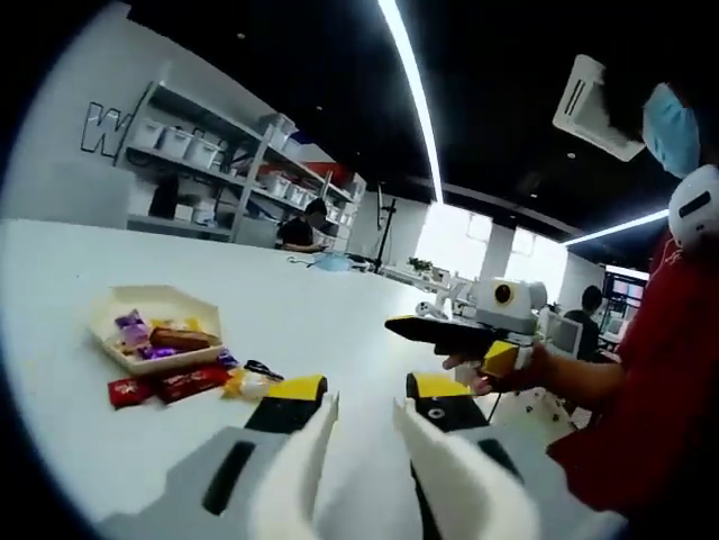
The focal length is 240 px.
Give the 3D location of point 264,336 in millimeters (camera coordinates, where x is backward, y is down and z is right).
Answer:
(-344, 104, -158)

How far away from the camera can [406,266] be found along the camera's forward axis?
4.017 m

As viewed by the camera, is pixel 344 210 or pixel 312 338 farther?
pixel 344 210

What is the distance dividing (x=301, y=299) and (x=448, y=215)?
5406mm

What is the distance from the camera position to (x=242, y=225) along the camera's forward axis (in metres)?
2.295

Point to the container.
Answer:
(124, 302)

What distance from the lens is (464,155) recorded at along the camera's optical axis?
3238 mm

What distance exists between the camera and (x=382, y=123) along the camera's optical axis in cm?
297.5

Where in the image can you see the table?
(56, 281)

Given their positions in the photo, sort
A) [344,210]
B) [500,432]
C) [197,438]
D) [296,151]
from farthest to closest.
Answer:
1. [344,210]
2. [296,151]
3. [197,438]
4. [500,432]

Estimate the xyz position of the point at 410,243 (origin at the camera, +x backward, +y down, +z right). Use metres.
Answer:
(-5.530, -0.652, 1.109)

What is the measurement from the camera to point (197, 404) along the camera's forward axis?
153 millimetres

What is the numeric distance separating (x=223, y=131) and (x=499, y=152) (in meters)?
3.573

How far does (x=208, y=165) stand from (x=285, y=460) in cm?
251.1

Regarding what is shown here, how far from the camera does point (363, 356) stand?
393 millimetres

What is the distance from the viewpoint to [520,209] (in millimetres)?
4105

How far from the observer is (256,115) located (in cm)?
249.0

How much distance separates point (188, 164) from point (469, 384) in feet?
7.604

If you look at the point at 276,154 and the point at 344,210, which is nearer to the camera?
the point at 276,154
